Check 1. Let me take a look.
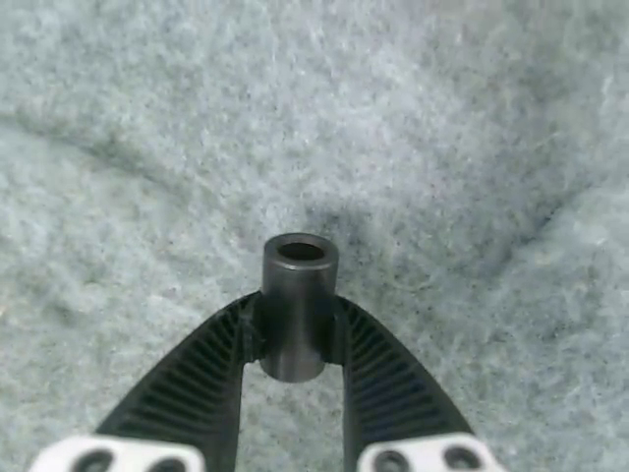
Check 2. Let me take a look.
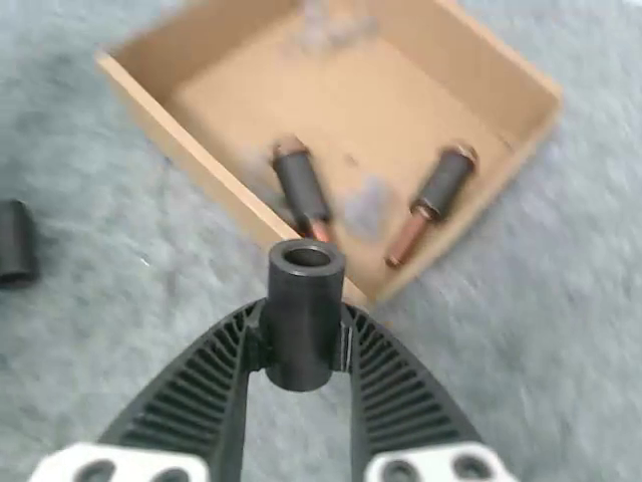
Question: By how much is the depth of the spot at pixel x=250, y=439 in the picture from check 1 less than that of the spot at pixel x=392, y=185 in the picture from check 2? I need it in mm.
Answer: 99 mm.

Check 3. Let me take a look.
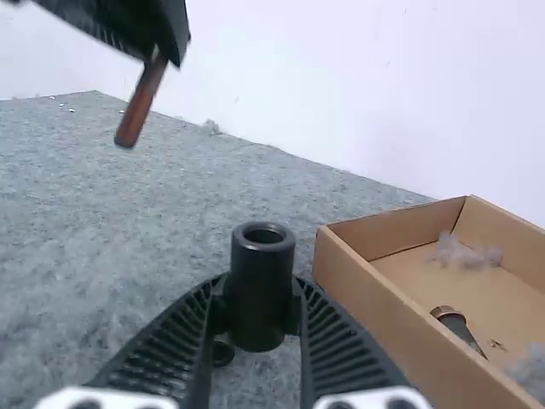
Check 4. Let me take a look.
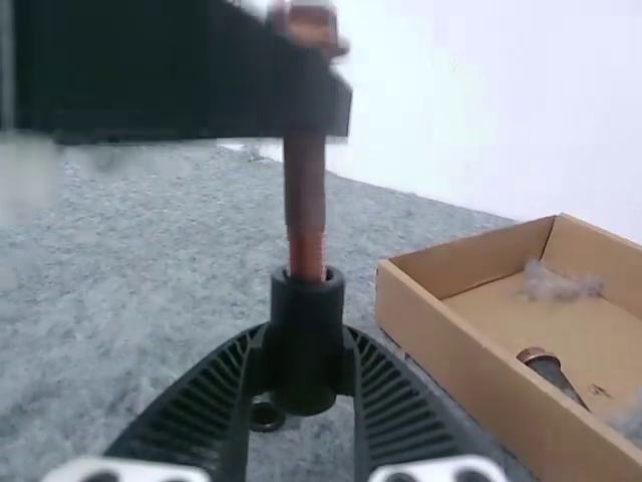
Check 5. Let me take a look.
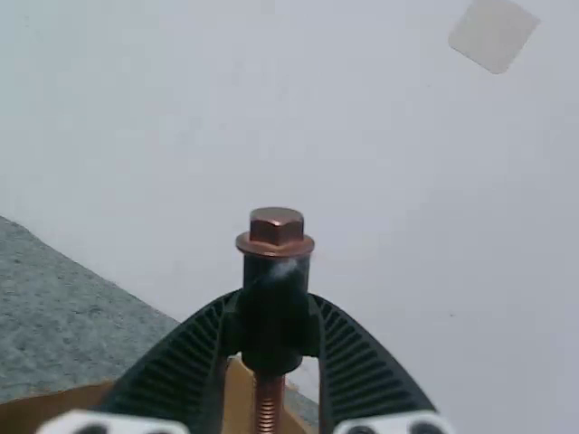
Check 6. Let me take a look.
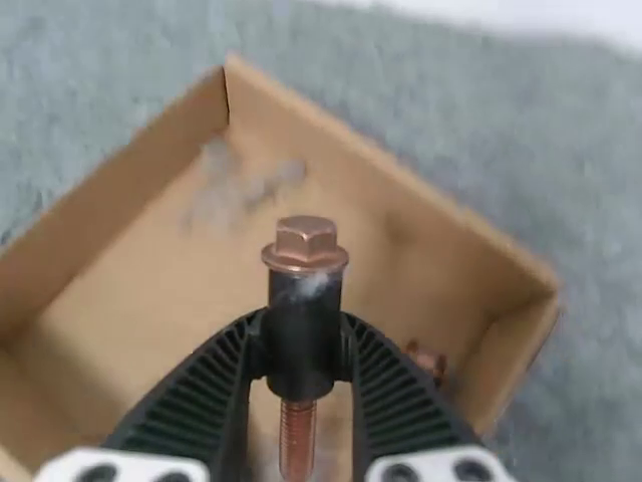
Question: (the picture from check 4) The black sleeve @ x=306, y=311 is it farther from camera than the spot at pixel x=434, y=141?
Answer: No.

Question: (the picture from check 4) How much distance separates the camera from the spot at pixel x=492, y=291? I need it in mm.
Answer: About 319 mm.

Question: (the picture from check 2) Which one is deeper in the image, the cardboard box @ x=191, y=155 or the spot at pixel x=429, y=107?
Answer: The spot at pixel x=429, y=107.

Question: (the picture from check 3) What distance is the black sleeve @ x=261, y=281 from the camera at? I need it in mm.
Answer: About 110 mm.

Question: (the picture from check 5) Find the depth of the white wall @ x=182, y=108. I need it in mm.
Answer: About 395 mm.

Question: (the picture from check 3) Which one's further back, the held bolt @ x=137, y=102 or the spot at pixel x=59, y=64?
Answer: The spot at pixel x=59, y=64.

